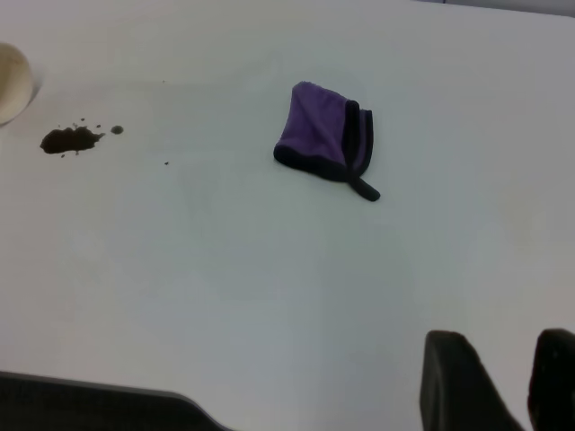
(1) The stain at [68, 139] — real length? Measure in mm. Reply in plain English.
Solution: In real life, the stain at [68, 139] is about 66 millimeters long.
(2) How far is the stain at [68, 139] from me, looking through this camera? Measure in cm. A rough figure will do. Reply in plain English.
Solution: From the lens, the stain at [68, 139] is about 61 centimeters away.
